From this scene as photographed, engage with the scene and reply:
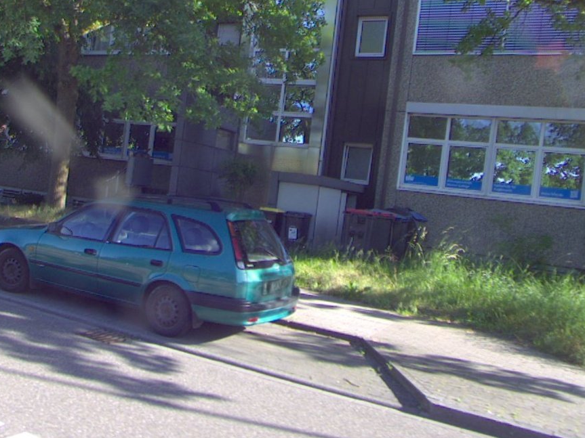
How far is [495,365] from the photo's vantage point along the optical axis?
7.84 metres

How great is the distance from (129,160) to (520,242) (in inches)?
429

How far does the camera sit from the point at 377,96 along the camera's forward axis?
816 inches

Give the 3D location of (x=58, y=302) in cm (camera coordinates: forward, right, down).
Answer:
(814, -296, 102)

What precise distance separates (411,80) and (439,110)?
3.81 ft

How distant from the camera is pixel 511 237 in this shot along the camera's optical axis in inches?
742

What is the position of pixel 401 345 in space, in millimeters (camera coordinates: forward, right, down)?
(8231, 1248, 1436)

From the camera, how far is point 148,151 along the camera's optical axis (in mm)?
23642

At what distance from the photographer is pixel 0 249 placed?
833 cm

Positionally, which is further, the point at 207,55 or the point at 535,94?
the point at 535,94

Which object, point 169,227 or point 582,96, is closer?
point 169,227

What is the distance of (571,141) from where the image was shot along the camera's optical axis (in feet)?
74.2

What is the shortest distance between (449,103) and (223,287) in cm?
1401

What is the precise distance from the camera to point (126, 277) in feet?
24.3

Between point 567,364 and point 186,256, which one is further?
point 567,364

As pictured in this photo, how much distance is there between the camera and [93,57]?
24419 mm

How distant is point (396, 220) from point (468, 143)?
4.37 meters

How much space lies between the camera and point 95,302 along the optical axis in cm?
838

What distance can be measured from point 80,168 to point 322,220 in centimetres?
1133

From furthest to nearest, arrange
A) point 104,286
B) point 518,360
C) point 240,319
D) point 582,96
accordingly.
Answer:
point 582,96 > point 518,360 > point 104,286 > point 240,319

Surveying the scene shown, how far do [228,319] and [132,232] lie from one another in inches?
66.1

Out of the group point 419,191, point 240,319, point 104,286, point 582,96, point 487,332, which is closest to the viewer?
point 240,319

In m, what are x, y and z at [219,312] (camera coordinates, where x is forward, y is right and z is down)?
(6.97, -0.77, 0.94)
